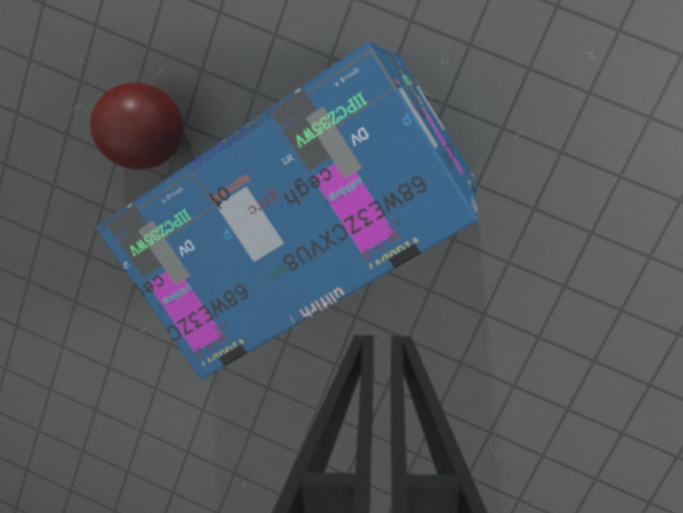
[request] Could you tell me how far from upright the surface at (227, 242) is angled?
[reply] 90 deg
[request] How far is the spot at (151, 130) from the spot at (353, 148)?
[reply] 12.3 centimetres
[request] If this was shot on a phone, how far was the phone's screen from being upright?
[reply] 70 deg
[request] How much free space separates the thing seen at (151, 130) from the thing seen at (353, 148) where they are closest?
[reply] 1.8 centimetres
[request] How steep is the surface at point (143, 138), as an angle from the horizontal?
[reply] 37 deg
